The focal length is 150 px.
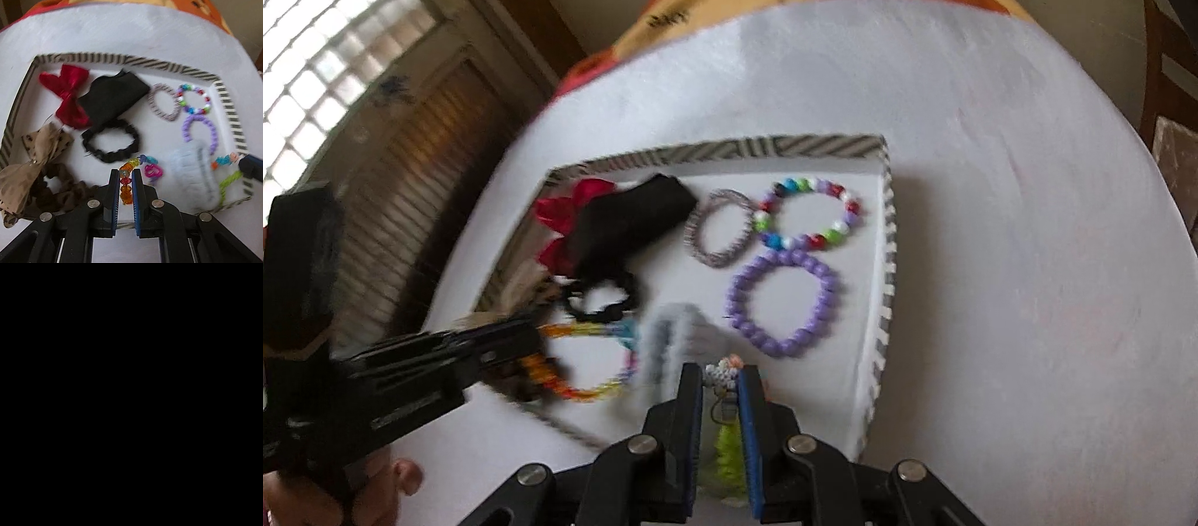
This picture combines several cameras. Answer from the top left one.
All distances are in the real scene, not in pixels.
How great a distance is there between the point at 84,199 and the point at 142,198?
0.082 meters

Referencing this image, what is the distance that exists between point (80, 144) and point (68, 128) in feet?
0.092

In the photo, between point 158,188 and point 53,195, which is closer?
point 53,195

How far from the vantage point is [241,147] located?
0.199 meters

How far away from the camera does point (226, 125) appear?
234 millimetres

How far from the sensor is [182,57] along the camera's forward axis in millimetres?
283

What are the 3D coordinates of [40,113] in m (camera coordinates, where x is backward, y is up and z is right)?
(-0.188, 0.026, -0.127)

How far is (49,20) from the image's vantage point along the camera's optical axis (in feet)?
0.733

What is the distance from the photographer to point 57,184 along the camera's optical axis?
0.495 feet

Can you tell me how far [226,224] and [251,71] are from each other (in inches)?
17.59

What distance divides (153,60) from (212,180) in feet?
0.630

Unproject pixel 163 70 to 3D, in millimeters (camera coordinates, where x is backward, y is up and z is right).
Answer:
(-245, 104, 54)

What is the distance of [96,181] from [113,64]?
175 millimetres

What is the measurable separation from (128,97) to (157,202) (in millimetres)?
137

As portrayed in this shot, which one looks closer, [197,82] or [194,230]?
[194,230]

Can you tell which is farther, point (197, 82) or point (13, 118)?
point (197, 82)

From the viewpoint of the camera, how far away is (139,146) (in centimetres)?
19.0

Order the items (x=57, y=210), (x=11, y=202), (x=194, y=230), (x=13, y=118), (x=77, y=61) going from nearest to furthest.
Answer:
(x=194, y=230), (x=11, y=202), (x=57, y=210), (x=13, y=118), (x=77, y=61)

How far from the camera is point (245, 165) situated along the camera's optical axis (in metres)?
0.132

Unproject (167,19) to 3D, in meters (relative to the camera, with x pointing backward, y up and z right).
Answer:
(-0.274, 0.252, 0.083)

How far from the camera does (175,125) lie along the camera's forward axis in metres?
0.222

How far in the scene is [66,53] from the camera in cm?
19.9

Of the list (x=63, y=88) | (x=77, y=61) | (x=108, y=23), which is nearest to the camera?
(x=63, y=88)
